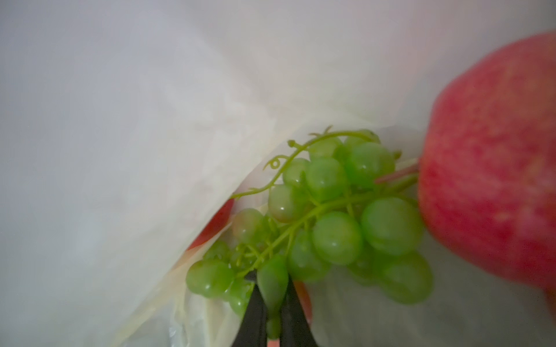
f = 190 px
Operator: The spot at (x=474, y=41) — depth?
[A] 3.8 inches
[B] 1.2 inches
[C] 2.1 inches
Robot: A
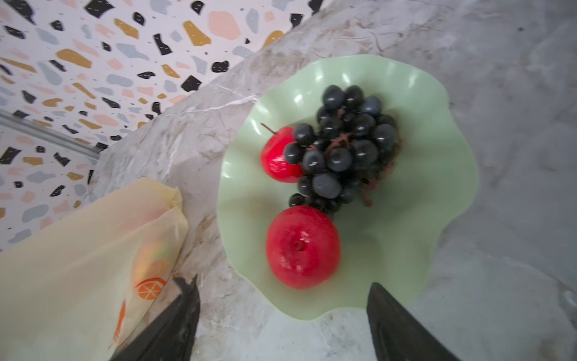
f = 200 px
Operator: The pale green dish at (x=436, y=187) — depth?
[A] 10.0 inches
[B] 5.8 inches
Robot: B
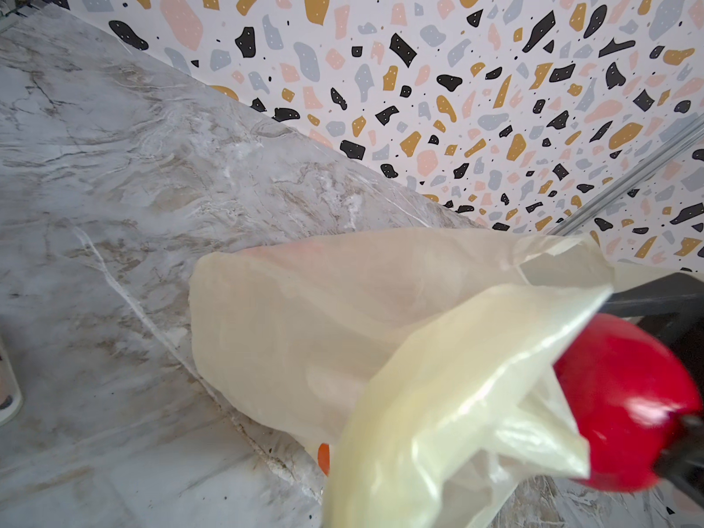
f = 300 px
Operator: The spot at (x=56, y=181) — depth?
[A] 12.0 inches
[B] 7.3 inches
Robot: A
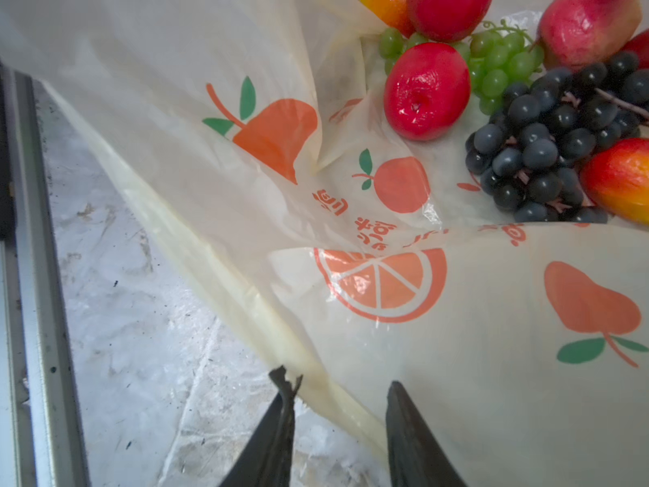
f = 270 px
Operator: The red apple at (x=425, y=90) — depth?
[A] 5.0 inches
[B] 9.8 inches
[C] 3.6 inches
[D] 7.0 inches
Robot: D
